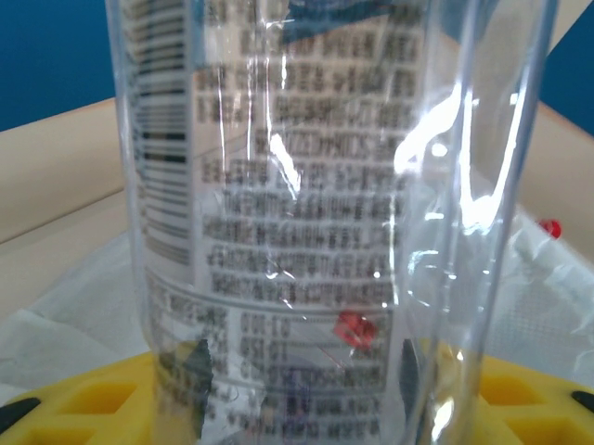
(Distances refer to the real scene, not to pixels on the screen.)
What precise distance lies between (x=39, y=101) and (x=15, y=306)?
20.9 centimetres

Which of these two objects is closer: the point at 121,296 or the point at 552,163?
the point at 121,296

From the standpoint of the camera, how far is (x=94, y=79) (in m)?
0.36

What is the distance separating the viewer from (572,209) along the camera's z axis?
1.922 feet

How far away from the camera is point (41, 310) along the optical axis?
0.374 ft

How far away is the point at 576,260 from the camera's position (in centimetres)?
16.7

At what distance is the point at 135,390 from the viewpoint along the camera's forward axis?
0.07 meters

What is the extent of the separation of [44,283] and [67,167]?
0.13 m

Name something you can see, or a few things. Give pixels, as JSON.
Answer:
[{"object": "clear bottle", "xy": [306, 233]}]

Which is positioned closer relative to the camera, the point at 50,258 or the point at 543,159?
the point at 50,258

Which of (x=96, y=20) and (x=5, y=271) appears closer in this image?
(x=96, y=20)

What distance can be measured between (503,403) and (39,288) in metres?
0.45

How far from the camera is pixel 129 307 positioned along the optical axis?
137 millimetres

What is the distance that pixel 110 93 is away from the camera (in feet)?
1.25

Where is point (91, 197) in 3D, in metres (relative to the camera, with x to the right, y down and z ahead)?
(-0.262, -0.032, 0.462)

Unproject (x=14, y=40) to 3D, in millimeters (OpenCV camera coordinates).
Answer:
(-229, -147, 293)

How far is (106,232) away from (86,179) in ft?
0.22

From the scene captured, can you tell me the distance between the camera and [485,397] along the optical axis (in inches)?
2.76
